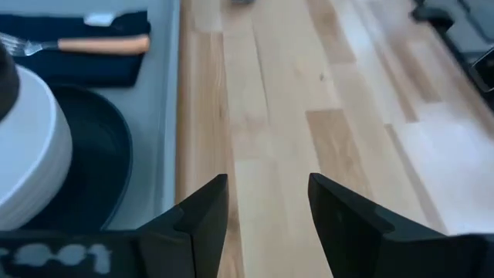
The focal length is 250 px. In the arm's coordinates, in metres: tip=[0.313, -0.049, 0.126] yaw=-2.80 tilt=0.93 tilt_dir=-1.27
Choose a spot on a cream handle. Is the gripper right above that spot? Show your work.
Cream handle: pixel (129, 45)
Spot straight below the gripper: (252, 246)
Error right in the image ≈ -0.152 m
Error up in the image ≈ 0.218 m
Image right, in the arm's axes = (cos(yaw), sin(yaw)) = (cos(-2.80), sin(-2.80)) = (-0.942, -0.335)
Image up, in the arm's axes = (-sin(yaw), cos(yaw)) = (0.335, -0.942)
Move = error right * image right + error up * image up = -0.152 * (-0.942, -0.335) + 0.218 * (0.335, -0.942) = (0.216, -0.154) m
New position = tip + move = (0.313, -0.049) + (0.216, -0.154) = (0.529, -0.203) m
Length of the move = sqrt(0.216^2 + (-0.154)^2) = 0.265 m
Lined up (within 0.02 m)? 0.265 >= 0.02, so no
